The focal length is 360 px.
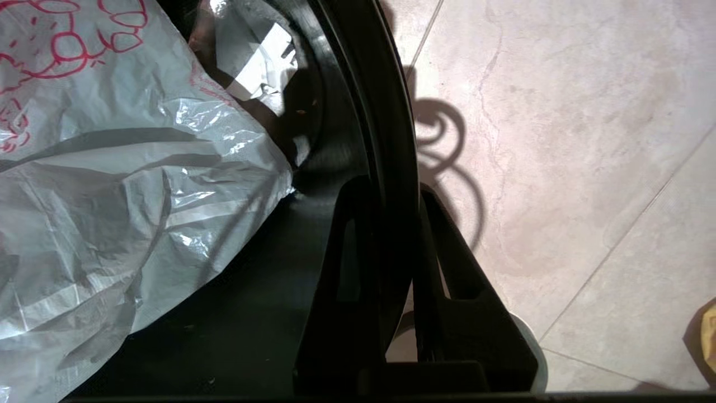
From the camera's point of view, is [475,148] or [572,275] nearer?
[475,148]

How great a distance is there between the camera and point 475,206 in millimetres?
383

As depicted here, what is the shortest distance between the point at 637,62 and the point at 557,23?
0.290 ft

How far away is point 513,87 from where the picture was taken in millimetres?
330

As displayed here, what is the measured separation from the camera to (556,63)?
0.32m

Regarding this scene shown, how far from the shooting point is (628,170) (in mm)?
369

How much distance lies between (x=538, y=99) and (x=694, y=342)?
1.374 feet

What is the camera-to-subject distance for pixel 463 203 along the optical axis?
38.1 cm

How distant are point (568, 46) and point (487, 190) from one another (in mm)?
150

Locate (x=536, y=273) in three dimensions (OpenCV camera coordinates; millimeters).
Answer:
(209, 83, 421)

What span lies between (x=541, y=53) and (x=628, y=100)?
103 millimetres

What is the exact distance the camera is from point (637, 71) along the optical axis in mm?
326

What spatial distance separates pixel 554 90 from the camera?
0.33 meters

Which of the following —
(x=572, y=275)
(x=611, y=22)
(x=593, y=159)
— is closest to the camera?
(x=611, y=22)

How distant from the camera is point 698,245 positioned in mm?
408

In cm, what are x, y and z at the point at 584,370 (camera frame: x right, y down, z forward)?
(31.1, 23.1, 49.0)

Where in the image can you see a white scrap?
(258, 62)
